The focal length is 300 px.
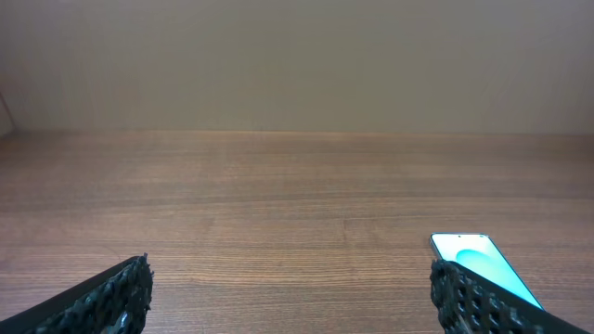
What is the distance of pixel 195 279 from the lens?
1.001 ft

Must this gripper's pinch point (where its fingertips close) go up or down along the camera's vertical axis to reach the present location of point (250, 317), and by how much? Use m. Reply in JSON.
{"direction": "down", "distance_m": 0.102}

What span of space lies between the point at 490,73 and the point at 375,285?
0.52m

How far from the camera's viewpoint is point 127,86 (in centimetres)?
58.2

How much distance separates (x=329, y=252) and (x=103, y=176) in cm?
37.4

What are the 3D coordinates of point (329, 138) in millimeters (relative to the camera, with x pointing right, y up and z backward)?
(63, 59, -608)

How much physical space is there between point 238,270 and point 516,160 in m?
0.53

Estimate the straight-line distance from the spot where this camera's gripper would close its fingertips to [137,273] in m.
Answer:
0.05

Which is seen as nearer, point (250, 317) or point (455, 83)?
point (250, 317)

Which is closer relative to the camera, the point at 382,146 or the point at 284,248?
the point at 284,248

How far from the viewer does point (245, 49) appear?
55.4cm

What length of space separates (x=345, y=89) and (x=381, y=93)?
0.07 metres

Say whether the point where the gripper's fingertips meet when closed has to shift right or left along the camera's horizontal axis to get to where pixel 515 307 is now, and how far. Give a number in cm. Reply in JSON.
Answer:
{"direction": "right", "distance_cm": 4.8}

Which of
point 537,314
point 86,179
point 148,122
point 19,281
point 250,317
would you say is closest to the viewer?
point 537,314

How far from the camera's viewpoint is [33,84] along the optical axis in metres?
0.57

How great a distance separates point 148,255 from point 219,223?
0.09 m

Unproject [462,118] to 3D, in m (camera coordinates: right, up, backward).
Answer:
(0.350, 0.105, -0.634)

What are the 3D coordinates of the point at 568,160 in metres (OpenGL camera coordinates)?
(0.498, 0.013, -0.546)

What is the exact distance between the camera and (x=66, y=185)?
447mm

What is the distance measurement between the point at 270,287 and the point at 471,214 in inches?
11.35

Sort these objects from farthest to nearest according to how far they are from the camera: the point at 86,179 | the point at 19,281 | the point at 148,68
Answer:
the point at 148,68, the point at 86,179, the point at 19,281

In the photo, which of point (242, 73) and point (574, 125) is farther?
point (574, 125)

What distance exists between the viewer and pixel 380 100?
0.61 metres

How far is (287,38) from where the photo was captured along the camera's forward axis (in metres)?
0.55

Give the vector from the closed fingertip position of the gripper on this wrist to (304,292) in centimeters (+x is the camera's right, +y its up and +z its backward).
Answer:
(0.8, -8.9, -19.9)

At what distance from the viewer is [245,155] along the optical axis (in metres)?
0.54

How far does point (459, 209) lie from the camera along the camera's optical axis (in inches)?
16.36
